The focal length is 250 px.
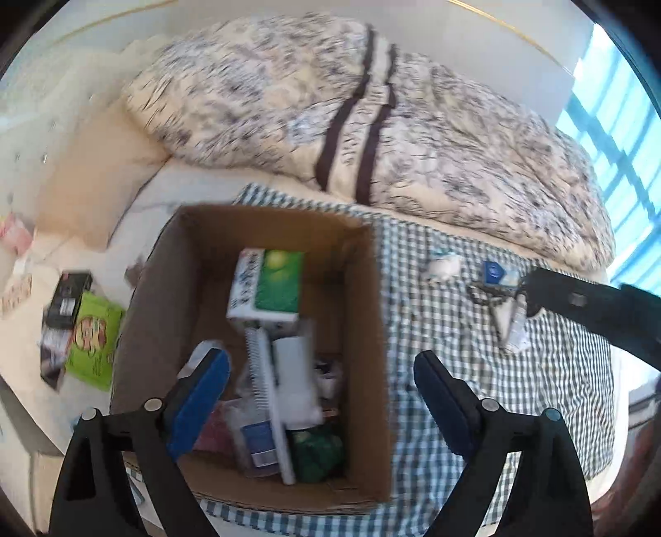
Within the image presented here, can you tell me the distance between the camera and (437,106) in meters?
0.56

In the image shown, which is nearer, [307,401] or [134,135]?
[307,401]

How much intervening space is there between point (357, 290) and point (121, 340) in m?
0.24

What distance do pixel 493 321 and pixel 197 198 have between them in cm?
61.9

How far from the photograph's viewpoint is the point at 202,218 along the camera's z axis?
0.25m

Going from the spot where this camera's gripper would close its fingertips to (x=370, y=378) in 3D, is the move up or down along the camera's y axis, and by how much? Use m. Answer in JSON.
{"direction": "down", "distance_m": 0.049}

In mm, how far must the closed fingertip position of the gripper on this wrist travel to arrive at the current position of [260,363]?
149

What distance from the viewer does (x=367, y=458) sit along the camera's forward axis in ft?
0.60

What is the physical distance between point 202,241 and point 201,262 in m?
0.04

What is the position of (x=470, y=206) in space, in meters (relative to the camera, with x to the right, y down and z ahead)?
(0.302, -0.154, 0.437)

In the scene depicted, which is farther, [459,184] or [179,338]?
[459,184]

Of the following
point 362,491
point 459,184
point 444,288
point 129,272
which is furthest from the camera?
point 459,184

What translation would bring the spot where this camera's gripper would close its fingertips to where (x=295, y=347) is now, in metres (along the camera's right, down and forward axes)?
(-0.028, 0.034, 0.135)

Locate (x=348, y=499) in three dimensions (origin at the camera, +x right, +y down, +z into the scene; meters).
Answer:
(0.022, 0.179, 0.153)

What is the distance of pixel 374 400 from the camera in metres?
0.20

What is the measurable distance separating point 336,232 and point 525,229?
1.564 ft

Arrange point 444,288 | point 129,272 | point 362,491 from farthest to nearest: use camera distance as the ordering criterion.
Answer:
point 444,288 → point 129,272 → point 362,491

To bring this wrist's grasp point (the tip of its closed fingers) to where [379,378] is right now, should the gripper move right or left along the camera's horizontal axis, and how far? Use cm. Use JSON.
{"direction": "right", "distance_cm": 4.6}

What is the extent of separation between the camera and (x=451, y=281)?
1.338 feet

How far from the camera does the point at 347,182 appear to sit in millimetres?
471

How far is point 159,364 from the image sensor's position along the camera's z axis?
218mm

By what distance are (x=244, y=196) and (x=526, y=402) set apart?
2.088 ft

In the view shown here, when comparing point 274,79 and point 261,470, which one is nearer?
point 261,470

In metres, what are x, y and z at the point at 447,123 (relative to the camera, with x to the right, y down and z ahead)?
(0.352, -0.446, 0.549)

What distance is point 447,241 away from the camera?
0.45 m

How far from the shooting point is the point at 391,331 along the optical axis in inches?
13.97

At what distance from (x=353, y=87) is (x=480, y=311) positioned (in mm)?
600
